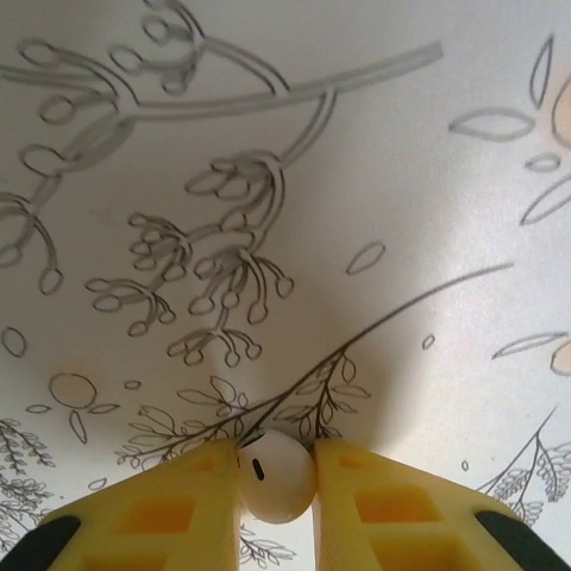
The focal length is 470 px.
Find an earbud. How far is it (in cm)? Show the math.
Pixel: (275, 466)
Edge pixels: (277, 431), (277, 522)
Size in pixels = 522 - 431 = 91 px
True size ~ 1.6 cm
Distance from the camera = focal length * true size / size in pixels = 470 * 1.6 / 91 = 8.3 cm
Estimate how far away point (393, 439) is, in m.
0.090
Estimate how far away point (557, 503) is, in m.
0.099
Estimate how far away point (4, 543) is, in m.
0.115
